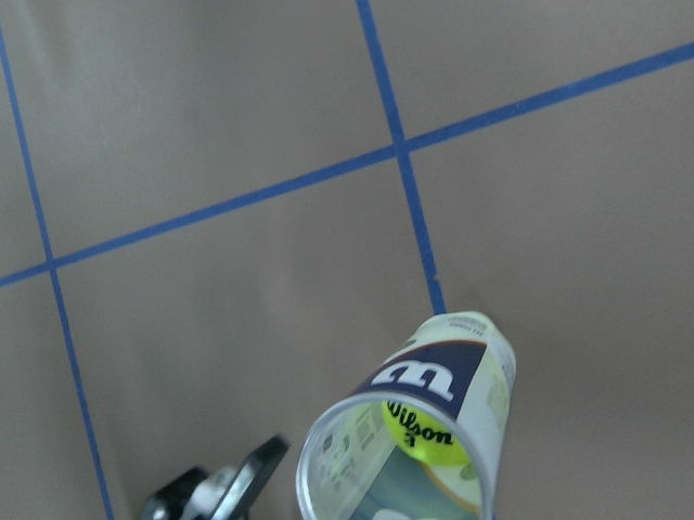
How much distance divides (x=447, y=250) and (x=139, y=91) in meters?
0.337

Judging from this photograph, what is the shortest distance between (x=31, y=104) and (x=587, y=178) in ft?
1.828

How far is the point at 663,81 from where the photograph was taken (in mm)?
330

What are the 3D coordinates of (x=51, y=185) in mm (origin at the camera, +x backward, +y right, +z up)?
(-540, -320, 78)

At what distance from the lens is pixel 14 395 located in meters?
0.585

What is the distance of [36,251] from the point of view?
1.821ft

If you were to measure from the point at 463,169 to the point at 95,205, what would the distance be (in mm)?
376

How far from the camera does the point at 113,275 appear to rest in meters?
0.517

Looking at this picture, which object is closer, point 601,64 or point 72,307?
point 601,64

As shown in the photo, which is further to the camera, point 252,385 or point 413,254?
point 252,385

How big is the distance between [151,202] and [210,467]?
10.47 inches

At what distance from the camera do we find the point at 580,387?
14.18 inches

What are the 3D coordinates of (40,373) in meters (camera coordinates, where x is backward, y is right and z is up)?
(-0.566, -0.348, -0.131)

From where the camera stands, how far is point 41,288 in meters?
0.556

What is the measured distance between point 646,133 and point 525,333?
160mm

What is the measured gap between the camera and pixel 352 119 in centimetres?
41.0

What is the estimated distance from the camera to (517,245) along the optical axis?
37.0 centimetres

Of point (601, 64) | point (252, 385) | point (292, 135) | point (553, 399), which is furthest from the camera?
point (252, 385)

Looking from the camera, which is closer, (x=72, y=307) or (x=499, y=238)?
(x=499, y=238)

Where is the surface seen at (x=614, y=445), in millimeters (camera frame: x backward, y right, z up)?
(-355, 190, -134)

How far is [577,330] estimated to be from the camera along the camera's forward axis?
359 millimetres

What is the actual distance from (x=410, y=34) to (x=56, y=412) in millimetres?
540

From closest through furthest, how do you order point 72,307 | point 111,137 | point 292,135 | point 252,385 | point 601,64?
1. point 601,64
2. point 292,135
3. point 252,385
4. point 111,137
5. point 72,307
